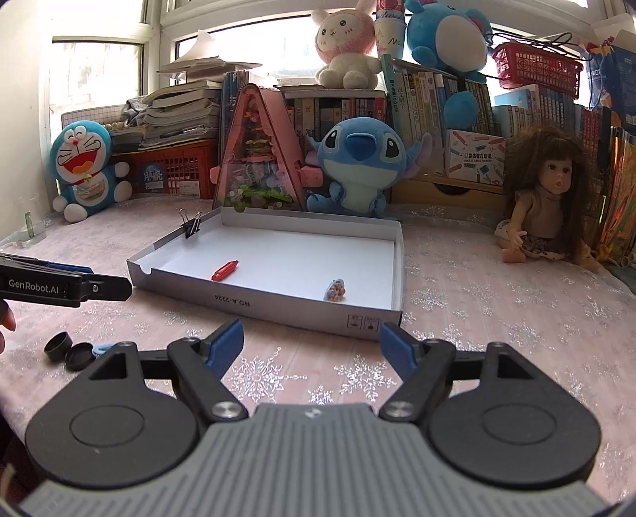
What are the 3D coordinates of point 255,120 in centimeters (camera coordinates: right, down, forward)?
(-10.2, -22.9, 46.7)

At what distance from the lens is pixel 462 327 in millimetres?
261

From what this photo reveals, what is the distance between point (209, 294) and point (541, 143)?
20.22 inches

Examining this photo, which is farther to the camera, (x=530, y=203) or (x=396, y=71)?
(x=396, y=71)

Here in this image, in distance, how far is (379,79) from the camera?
574mm

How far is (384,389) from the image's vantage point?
202 mm

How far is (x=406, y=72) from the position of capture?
20.15 inches

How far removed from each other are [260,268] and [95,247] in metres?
0.317

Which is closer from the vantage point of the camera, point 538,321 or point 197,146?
point 538,321

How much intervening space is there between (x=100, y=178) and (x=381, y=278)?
2.248ft

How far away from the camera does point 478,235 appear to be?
48.0cm

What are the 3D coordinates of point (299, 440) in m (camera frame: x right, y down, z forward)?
(-0.003, 0.035, 0.048)

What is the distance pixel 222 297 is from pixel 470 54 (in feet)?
2.165

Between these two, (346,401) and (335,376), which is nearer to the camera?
(346,401)

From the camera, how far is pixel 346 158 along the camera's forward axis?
0.446 m

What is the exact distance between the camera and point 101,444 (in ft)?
0.120

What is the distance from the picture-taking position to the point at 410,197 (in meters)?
0.543

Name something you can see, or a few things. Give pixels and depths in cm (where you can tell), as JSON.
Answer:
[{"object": "black binder clip", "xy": [191, 226], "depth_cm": 41.2}, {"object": "blue ring", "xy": [100, 350]}, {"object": "blue hair clip", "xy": [337, 290], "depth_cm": 30.0}, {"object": "small black cap", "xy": [59, 346]}, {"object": "shallow white cardboard box lid", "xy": [278, 308], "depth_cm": 25.8}, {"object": "black lid", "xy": [80, 356], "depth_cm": 19.5}]
